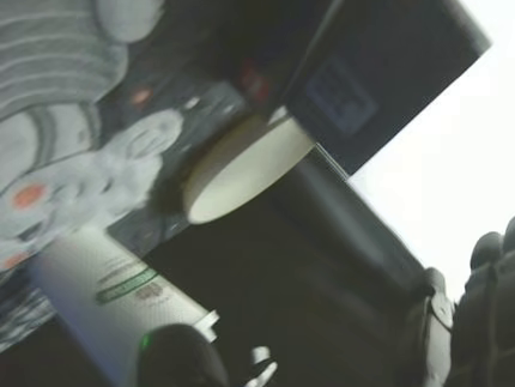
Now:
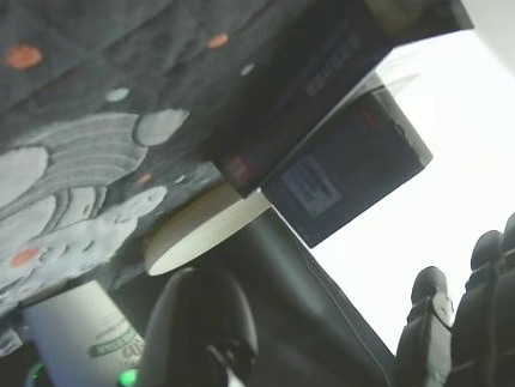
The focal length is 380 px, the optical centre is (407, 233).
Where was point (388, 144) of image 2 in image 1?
[431, 27]
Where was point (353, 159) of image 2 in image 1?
[388, 55]
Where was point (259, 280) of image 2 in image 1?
[315, 230]
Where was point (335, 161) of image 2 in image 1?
[366, 59]
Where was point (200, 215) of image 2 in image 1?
[229, 150]
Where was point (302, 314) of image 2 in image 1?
[360, 262]
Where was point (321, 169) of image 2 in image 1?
[350, 73]
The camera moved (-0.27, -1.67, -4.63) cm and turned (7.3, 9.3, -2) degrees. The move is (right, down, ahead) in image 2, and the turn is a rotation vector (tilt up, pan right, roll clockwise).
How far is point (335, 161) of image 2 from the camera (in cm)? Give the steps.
In image 1: (366, 59)
Lens distortion: small
Without the rotation = (366, 59) rotated by (-7.3, -9.3, 2) degrees = (311, 108)
Parallax in y = 108 − 161 = -53 px
Pixels from centre = 108 − 233 = -125 px
Depth = (focal length × move down − pixels from centre × move ahead) / parallax = (380 × (-1.67) − (-125) × (-4.63)) / (-53) = (-634.6 − 578.75) / (-53) = -1213.35 / (-53) = 22.9 cm
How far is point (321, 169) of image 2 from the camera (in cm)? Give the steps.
In image 1: (350, 73)
Lens distortion: small
Without the rotation = (350, 73) rotated by (-7.3, -9.3, 2) degrees = (294, 120)
Parallax in y = 120 − 169 = -49 px
Pixels from centre = 120 − 233 = -113 px
Depth = (focal length × move down − pixels from centre × move ahead) / parallax = (380 × (-1.67) − (-113) × (-4.63)) / (-49) = (-634.6 − 523.19) / (-49) = -1157.79 / (-49) = 23.6 cm
